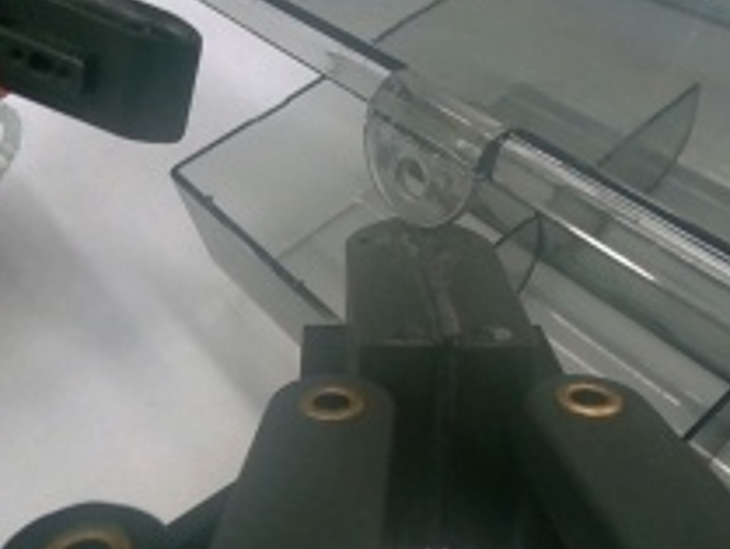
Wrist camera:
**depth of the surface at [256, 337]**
0.201 m

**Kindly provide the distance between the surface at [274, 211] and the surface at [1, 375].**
0.088 m

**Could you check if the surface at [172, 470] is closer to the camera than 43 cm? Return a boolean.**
true

